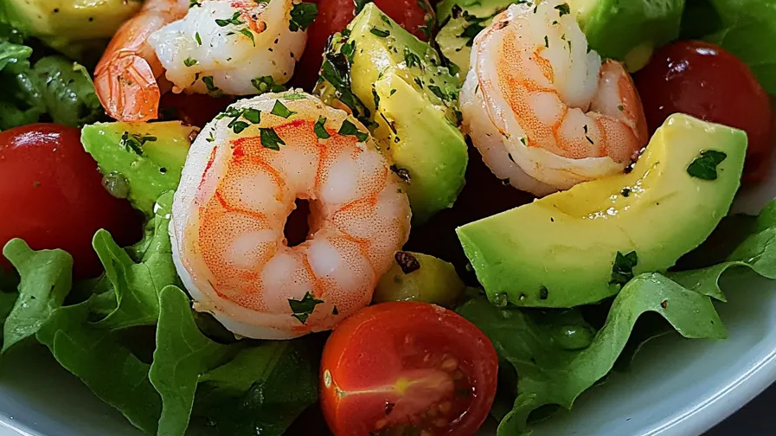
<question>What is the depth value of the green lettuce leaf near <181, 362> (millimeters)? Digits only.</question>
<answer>268</answer>
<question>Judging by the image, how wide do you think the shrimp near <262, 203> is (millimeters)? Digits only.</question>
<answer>42</answer>
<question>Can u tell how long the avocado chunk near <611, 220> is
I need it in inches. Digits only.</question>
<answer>2.0</answer>
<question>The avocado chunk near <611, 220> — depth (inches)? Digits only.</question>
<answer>10.9</answer>
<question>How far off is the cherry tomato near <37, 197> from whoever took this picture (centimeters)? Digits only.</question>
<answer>29.3</answer>
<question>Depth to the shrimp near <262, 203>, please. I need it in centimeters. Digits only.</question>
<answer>26.1</answer>
